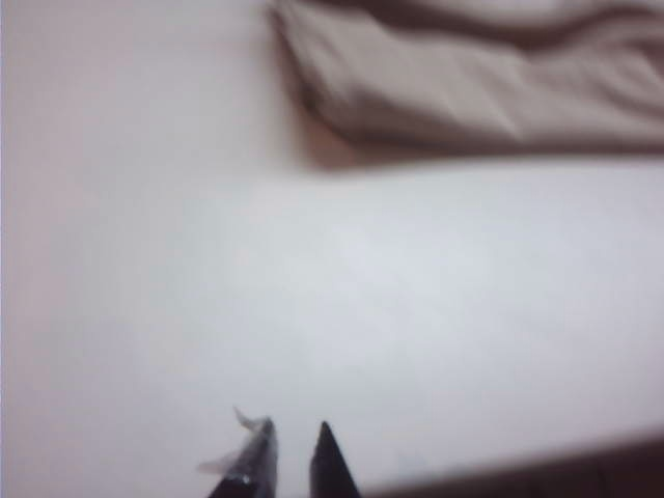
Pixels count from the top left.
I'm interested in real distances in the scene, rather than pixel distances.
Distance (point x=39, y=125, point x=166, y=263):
122 mm
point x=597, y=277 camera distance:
253 mm
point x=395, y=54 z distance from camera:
306 mm
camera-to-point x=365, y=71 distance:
274 mm
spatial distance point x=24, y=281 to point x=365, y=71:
202 mm
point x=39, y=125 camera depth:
258 mm
